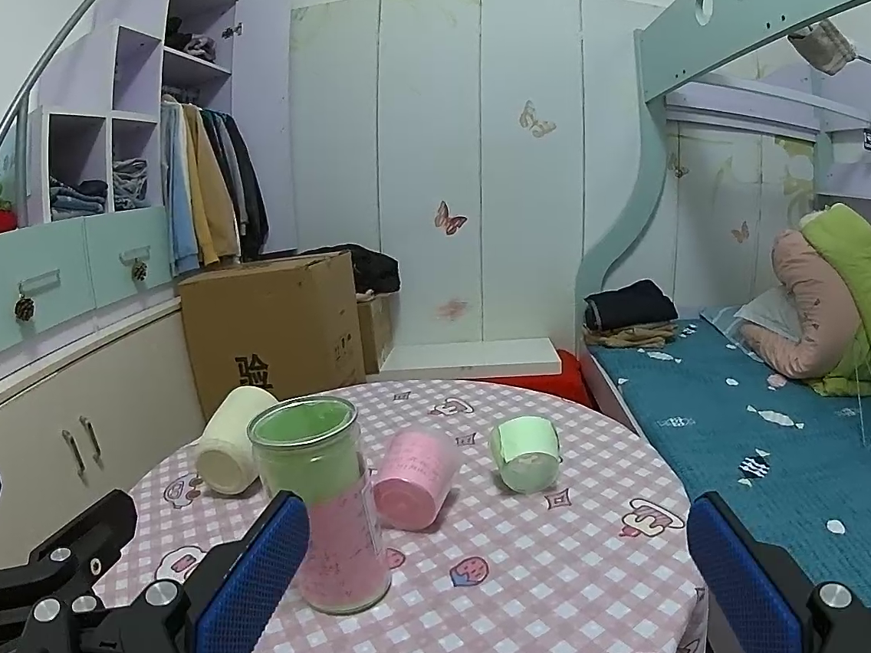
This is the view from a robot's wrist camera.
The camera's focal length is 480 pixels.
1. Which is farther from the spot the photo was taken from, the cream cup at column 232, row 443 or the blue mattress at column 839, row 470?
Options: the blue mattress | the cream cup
the blue mattress
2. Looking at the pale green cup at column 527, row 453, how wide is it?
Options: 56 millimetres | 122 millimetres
56 millimetres
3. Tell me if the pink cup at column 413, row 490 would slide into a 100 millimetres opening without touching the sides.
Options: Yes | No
Yes
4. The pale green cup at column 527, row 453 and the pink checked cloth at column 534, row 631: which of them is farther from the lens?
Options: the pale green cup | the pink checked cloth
the pale green cup
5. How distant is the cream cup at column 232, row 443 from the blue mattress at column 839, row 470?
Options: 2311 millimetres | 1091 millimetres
1091 millimetres
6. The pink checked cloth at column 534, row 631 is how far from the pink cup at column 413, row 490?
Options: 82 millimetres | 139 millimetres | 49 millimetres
139 millimetres
